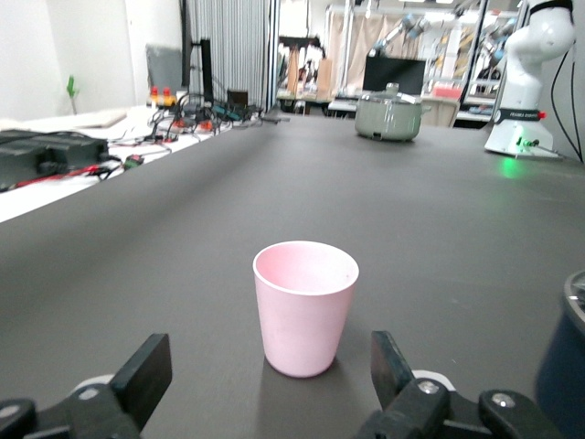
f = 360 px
Input: Who's farther from the camera here, the spot at pixel 424,190 or the spot at pixel 159,119?
Output: spot at pixel 159,119
Input: What distance separates the spot at pixel 66,71 from the camera in m?
Output: 2.674
Input: What's the z-distance of the spot at pixel 219,141 from the camera in m?
Output: 1.120
Input: The spot at pixel 548,117 closer than 2.4 m to the lens?
Output: Yes
Input: Find the depth of the spot at pixel 570,369. (in m)
Output: 0.224
